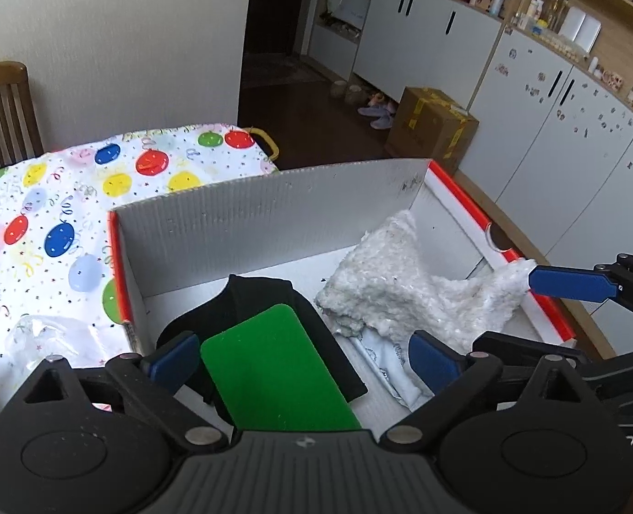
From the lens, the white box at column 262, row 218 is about 26.5 cm away.
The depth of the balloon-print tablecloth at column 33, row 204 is 30.0 cm.
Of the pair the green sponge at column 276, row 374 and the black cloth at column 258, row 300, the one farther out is the black cloth.
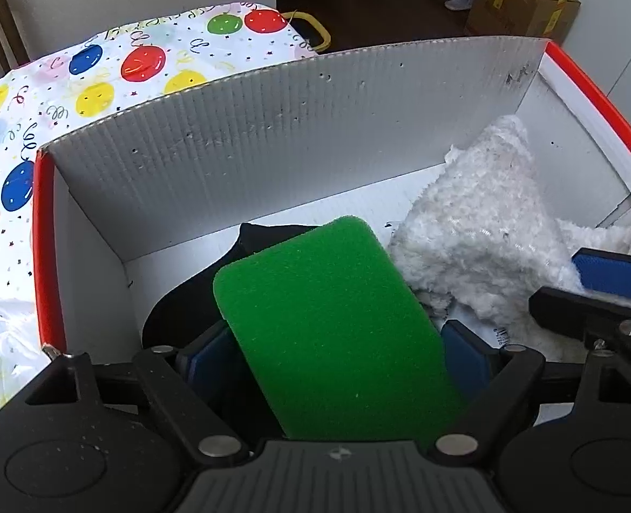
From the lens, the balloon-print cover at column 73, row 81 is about 29.7 cm away.
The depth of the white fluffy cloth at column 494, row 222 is 15.5 cm.
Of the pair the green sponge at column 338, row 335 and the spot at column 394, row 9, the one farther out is the spot at column 394, row 9.
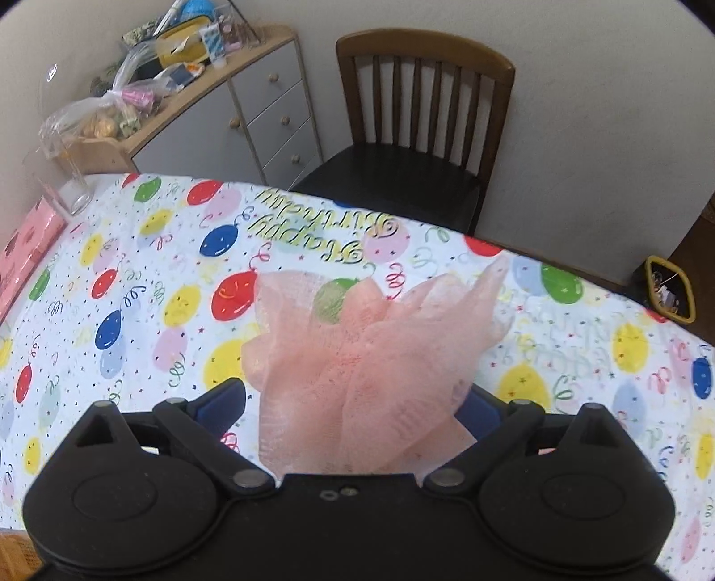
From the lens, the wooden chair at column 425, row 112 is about 75.9 cm away.
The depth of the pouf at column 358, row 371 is 12.8 cm.
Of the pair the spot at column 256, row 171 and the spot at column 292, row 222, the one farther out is the spot at column 256, row 171.
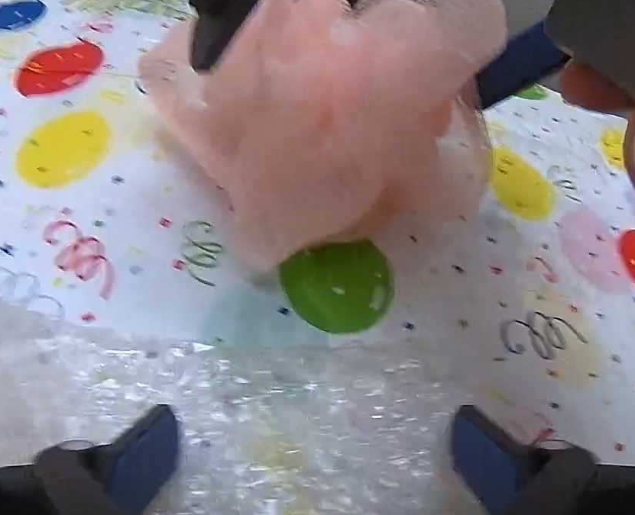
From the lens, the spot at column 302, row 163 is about 17.7 cm away.
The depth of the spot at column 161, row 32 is 28.5 cm.
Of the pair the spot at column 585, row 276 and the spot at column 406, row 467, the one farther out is the spot at column 585, row 276.
